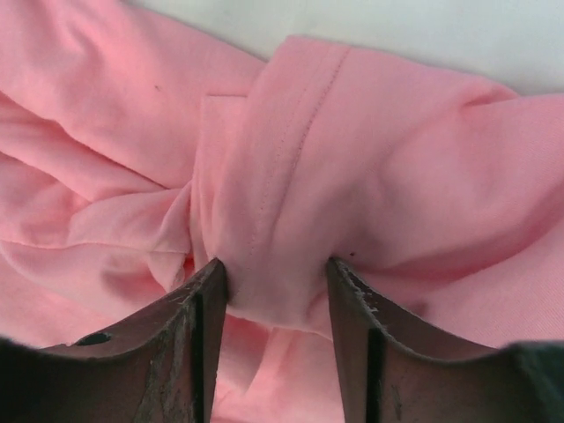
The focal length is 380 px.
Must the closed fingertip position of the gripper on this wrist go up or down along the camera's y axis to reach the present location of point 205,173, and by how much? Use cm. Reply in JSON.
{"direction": "up", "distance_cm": 3.5}

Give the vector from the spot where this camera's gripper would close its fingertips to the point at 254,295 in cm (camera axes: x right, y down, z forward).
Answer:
(-0.8, 0.9, -0.9)

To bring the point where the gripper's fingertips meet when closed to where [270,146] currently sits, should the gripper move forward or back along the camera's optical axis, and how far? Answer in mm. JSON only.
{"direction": "back", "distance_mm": 22}

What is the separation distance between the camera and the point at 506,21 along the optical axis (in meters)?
0.126

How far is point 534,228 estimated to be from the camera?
12.1 cm

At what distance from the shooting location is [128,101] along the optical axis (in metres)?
0.143

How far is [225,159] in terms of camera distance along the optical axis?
0.133 m

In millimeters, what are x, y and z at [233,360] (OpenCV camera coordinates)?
(-20, 61, 154)

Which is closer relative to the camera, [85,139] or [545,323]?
[545,323]

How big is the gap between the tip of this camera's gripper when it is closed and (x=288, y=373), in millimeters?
46

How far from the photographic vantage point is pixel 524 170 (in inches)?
4.64

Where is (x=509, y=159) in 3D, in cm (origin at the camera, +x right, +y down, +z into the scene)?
(7.2, -1.7, 11.9)

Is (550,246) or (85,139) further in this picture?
(85,139)

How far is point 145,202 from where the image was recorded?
5.55 inches

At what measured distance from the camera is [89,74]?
13.9cm

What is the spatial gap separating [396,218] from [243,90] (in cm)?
7.0

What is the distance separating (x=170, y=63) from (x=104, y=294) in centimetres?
8.9

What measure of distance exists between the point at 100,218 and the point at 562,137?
0.156m

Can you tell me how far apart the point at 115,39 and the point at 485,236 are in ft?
0.477

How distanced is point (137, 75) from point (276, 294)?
96 millimetres

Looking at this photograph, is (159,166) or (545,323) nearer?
(545,323)

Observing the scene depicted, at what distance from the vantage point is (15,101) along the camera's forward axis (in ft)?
0.471

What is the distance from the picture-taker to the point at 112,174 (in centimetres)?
14.3

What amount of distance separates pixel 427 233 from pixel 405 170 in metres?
0.022

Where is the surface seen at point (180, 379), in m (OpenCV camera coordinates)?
(-0.021, 0.034, 0.077)
